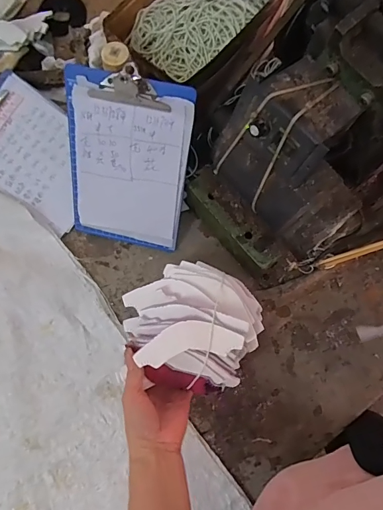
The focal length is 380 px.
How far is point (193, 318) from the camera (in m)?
0.414
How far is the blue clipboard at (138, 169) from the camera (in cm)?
47.3
